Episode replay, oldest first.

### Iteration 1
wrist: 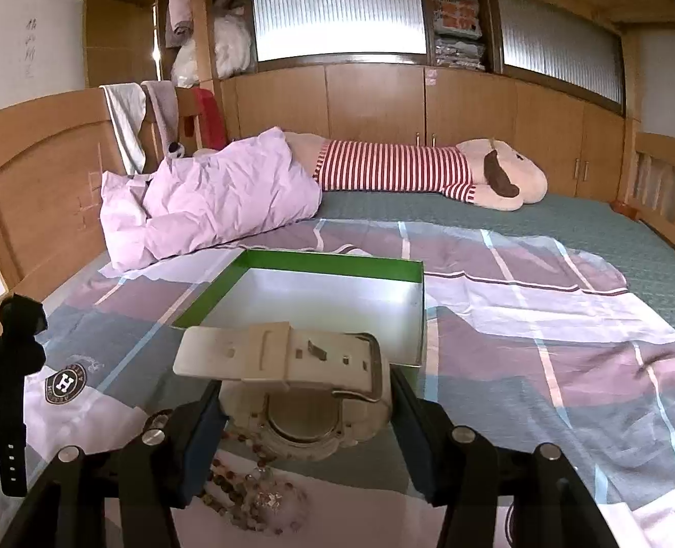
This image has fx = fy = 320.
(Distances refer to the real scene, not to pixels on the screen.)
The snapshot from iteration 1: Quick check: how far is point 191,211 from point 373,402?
665 millimeters


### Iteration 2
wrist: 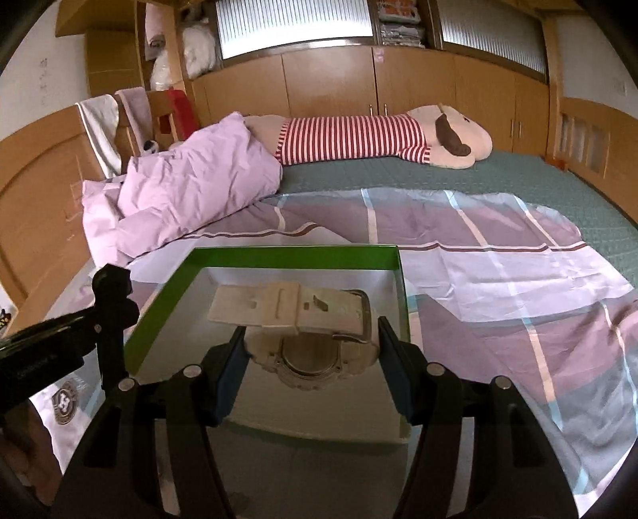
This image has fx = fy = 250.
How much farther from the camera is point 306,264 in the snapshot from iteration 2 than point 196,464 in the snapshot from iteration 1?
233 millimeters


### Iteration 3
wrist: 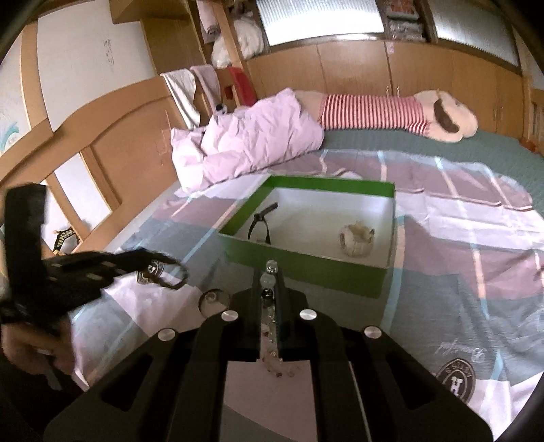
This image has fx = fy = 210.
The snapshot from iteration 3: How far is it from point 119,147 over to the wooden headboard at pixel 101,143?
70 millimeters


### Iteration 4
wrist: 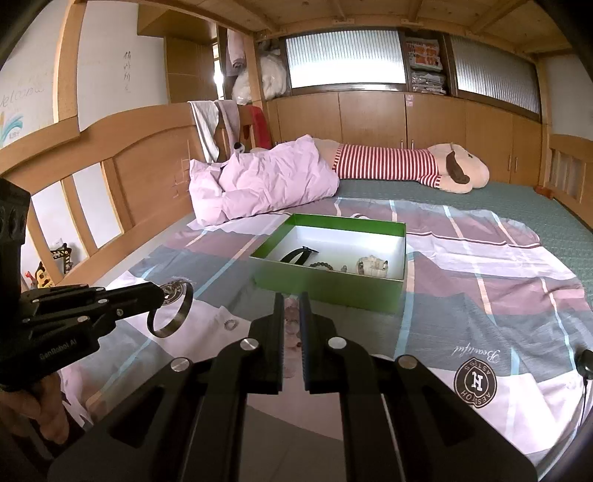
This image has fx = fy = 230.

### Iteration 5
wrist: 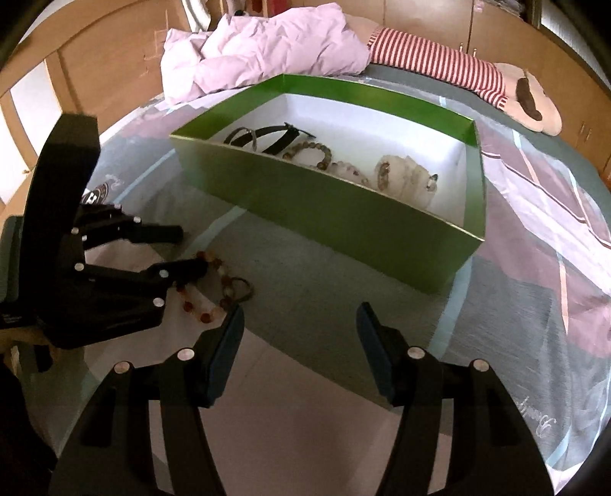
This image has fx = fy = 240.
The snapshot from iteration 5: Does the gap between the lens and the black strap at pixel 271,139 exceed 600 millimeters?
No

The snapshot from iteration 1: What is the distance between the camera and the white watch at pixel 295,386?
85 millimeters

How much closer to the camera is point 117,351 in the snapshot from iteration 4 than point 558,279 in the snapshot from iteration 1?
216 millimeters

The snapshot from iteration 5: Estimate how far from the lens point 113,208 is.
156 millimeters

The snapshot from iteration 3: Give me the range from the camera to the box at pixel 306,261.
277 millimeters

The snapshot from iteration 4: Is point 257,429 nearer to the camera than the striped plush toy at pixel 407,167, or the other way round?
Point 257,429

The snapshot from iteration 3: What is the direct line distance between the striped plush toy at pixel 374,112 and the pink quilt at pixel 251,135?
586 millimeters

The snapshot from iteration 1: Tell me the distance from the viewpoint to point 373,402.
92 millimeters

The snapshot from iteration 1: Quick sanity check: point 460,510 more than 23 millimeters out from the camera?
Yes

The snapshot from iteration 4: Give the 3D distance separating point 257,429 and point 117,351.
302 millimeters

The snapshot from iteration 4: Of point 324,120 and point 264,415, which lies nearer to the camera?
Point 264,415

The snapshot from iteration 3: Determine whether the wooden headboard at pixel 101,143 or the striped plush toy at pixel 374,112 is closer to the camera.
The wooden headboard

